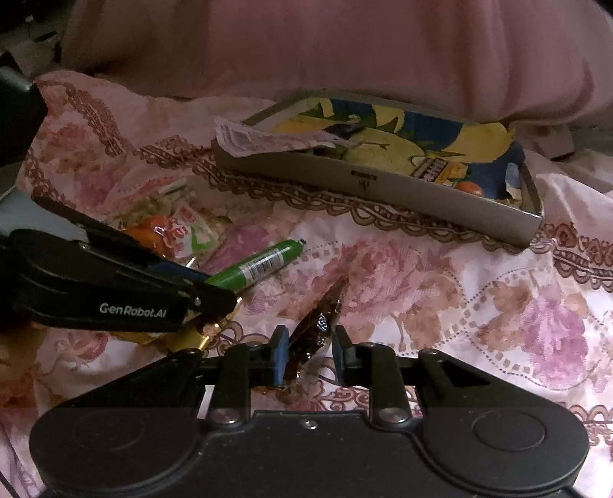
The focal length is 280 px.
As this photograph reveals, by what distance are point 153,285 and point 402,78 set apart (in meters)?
0.518

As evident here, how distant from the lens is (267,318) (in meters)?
0.199

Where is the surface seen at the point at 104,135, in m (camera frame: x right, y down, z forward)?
(-0.365, -0.233, 0.375)

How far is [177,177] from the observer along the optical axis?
32.6cm

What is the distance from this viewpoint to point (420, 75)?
0.400 meters

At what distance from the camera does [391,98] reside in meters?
0.434

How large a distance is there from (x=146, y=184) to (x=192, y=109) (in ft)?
0.704

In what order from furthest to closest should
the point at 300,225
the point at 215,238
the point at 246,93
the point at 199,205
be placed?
the point at 246,93
the point at 199,205
the point at 300,225
the point at 215,238

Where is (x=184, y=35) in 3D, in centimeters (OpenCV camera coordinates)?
(-32.6, -60.1, 51.5)

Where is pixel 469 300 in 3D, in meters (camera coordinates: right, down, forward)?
(0.119, 0.025, 0.190)

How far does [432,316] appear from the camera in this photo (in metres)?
0.188

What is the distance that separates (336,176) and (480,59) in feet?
1.153

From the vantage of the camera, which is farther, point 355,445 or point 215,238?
point 215,238

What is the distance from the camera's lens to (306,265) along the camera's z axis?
231 mm

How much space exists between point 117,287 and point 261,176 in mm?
255

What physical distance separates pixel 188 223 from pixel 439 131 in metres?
0.373

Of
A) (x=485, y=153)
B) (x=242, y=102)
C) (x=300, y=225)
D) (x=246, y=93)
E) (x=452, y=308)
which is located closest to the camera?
(x=452, y=308)

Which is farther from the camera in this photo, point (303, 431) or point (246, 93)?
point (246, 93)

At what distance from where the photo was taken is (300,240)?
243 mm

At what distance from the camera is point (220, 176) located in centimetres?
32.6

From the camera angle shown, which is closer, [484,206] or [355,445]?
[355,445]

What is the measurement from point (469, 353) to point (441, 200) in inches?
4.97

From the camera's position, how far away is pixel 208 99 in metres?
0.452
